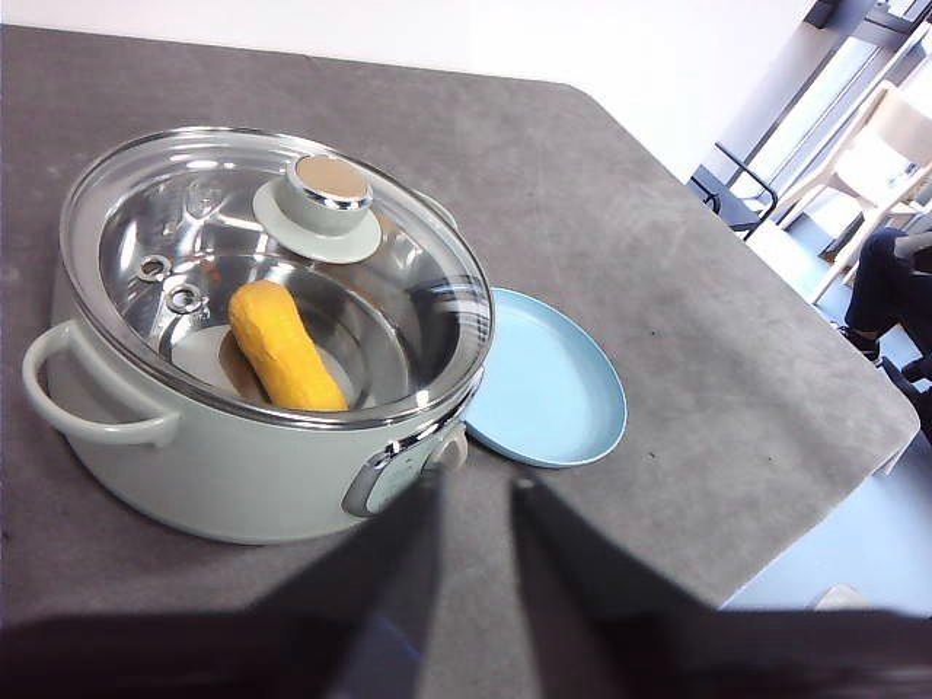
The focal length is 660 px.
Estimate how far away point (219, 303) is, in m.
0.451
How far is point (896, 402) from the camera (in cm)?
86.5
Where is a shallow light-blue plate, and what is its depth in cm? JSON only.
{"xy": [548, 407], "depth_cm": 57.9}
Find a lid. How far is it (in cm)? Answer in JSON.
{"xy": [396, 316], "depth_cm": 48.1}
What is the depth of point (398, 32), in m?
0.926
